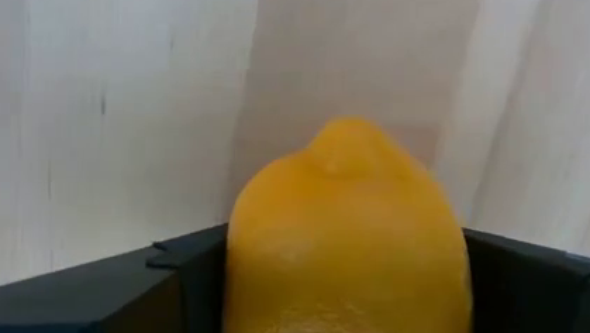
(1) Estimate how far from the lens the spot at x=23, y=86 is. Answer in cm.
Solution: It's 9.3 cm away.
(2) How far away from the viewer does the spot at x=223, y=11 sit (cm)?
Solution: It's 9.2 cm away.
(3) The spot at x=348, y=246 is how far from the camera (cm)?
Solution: About 8.0 cm.
